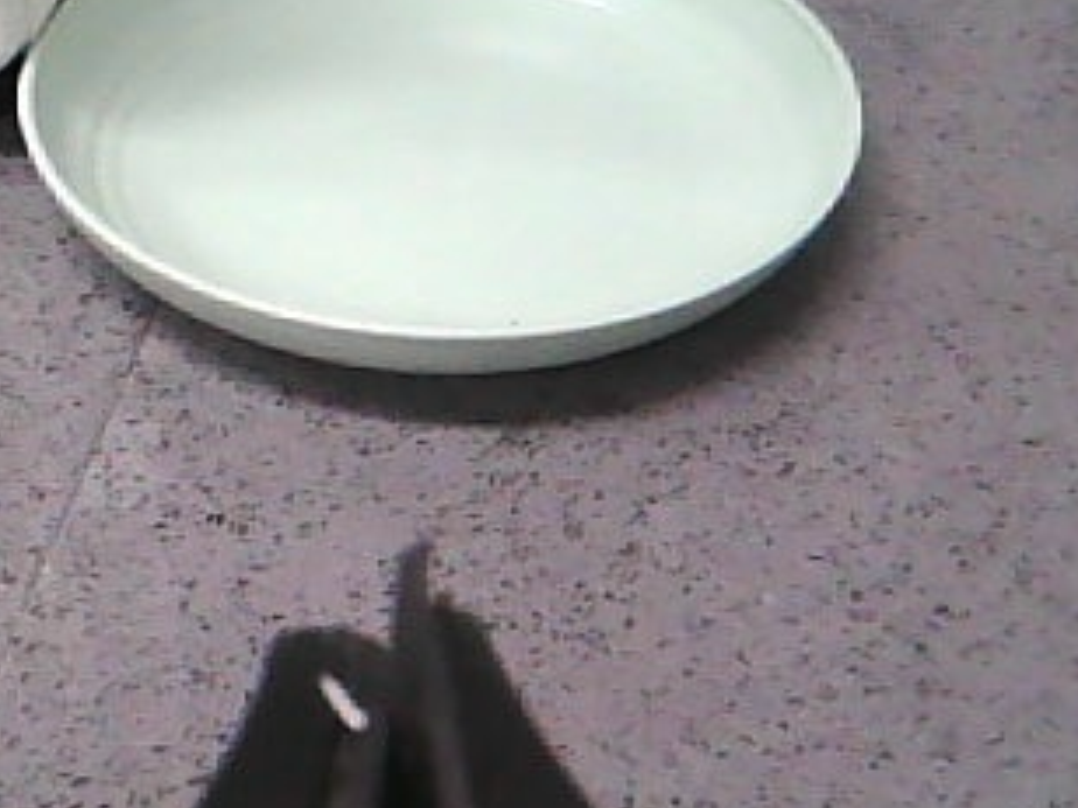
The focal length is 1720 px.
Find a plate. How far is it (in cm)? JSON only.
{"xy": [404, 131], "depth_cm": 43.2}
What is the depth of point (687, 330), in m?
0.377
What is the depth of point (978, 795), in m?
0.284
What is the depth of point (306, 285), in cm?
38.1
